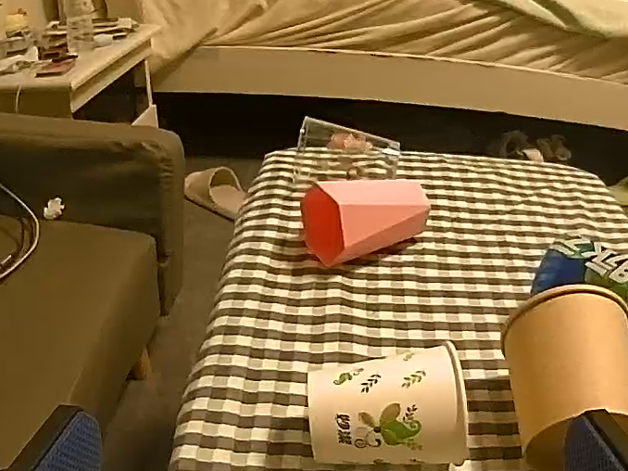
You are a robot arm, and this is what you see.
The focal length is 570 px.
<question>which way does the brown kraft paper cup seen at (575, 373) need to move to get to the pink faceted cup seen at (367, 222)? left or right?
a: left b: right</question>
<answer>a</answer>
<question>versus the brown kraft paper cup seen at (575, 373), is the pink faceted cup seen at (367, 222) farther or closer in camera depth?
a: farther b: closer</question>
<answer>a</answer>
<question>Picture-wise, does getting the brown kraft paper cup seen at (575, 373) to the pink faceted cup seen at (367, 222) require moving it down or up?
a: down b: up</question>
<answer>b</answer>
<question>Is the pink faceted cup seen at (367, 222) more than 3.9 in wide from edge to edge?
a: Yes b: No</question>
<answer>b</answer>
